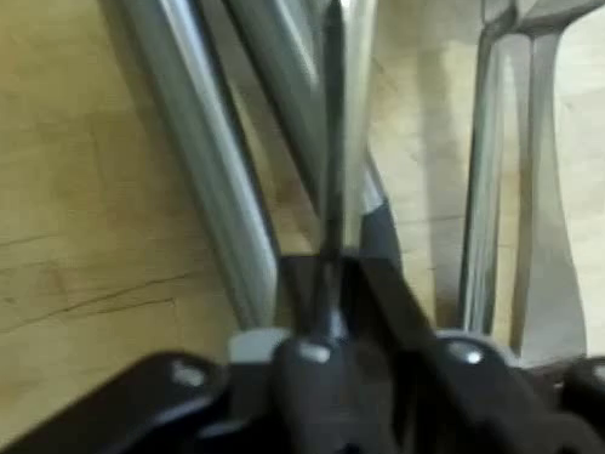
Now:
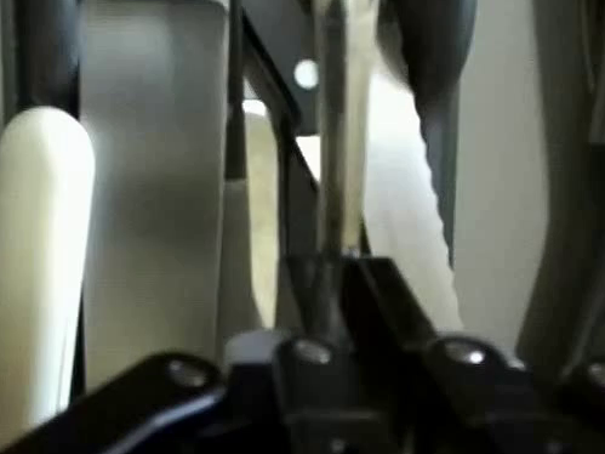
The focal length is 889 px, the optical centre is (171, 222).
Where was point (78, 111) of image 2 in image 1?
out of view
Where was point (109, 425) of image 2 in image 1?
on the gripper
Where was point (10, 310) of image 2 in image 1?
out of view
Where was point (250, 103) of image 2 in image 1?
out of view
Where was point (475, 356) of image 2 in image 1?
on the gripper
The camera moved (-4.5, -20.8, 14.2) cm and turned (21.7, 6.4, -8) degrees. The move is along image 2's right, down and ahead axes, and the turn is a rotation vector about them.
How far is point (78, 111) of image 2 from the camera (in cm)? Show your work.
In image 1: out of view, so can't triangulate
Depth by eye ≈ 23.0 cm
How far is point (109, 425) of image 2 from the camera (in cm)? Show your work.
In image 1: it moves with the camera, so can't triangulate
Depth by eye ≈ 10.9 cm
